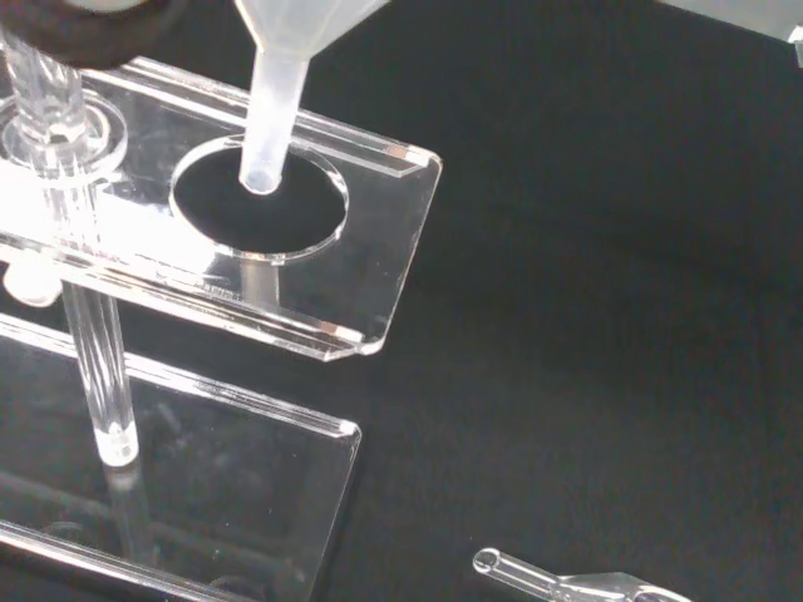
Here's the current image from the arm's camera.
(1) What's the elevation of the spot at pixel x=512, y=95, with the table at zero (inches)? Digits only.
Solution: 0.0
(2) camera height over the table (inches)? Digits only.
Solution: 13.1
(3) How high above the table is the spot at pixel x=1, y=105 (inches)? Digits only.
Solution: 7.3
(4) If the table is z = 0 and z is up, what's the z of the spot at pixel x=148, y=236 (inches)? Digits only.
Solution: 7.3
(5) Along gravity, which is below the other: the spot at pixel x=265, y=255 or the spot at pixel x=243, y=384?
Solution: spot at pixel x=243, y=384
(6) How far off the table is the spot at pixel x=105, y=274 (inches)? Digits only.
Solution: 7.1
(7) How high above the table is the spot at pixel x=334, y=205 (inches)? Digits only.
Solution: 7.3
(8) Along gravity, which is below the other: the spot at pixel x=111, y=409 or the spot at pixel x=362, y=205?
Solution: spot at pixel x=111, y=409
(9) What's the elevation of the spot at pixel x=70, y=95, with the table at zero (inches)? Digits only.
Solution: 7.7
